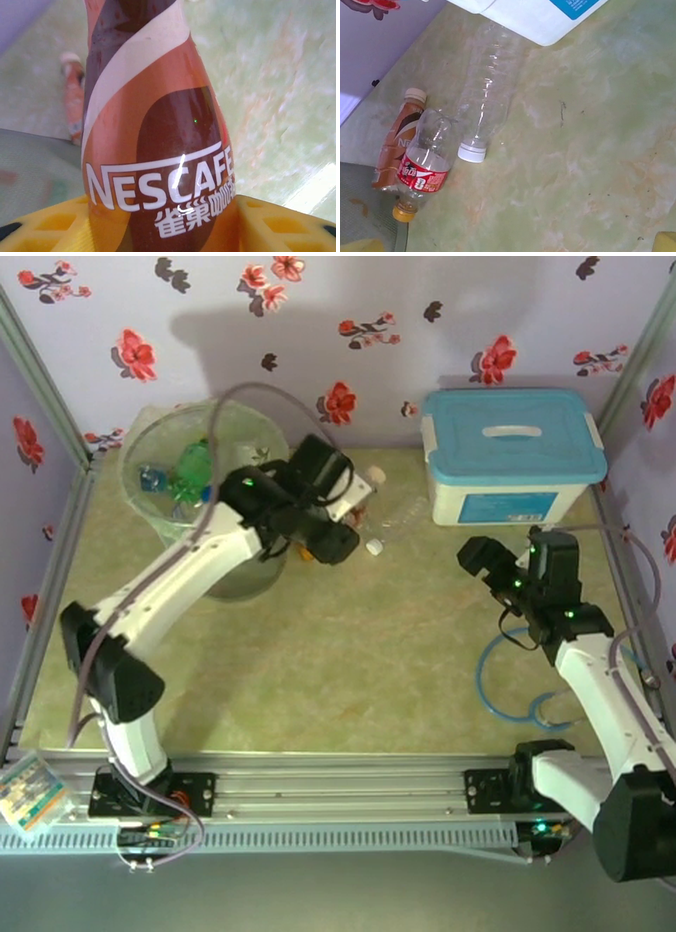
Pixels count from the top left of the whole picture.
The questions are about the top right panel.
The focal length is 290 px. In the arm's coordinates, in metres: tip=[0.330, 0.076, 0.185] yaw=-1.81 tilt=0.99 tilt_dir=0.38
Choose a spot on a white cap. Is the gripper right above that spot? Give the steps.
White cap: pixel (471, 153)
Spot straight below the gripper: (674, 234)
Offset right in the image ≈ -0.192 m
Offset up in the image ≈ 0.093 m
Image right, in the arm's axes = (cos(yaw), sin(yaw)) = (cos(-1.81), sin(-1.81)) = (-0.237, -0.972)
Image up, in the arm's axes = (-sin(yaw), cos(yaw)) = (0.972, -0.237)
Move = offset right × image right + offset up × image up = -0.192 × (-0.237, -0.972) + 0.093 × (0.972, -0.237) = (0.136, 0.165) m
Target = tip + move = (0.330, 0.076) + (0.136, 0.165) = (0.466, 0.241) m
Length of the move = √(0.136² + 0.165²) = 0.214 m
Lined up (within 0.02 m)? 0.214 ≥ 0.02, so no
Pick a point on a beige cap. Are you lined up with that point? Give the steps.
Beige cap: pixel (416, 94)
Spot straight below the gripper: (674, 234)
Offset right in the image ≈ -0.326 m
Offset up in the image ≈ 0.213 m
Image right, in the arm's axes = (cos(yaw), sin(yaw)) = (cos(-1.81), sin(-1.81)) = (-0.237, -0.972)
Image up, in the arm's axes = (-sin(yaw), cos(yaw)) = (0.972, -0.237)
Move = offset right × image right + offset up × image up = -0.326 × (-0.237, -0.972) + 0.213 × (0.972, -0.237) = (0.284, 0.266) m
Target = tip + move = (0.330, 0.076) + (0.284, 0.266) = (0.614, 0.342) m
Length of the move = √(0.284² + 0.266²) = 0.389 m
Lined up (within 0.02 m)? 0.389 ≥ 0.02, so no
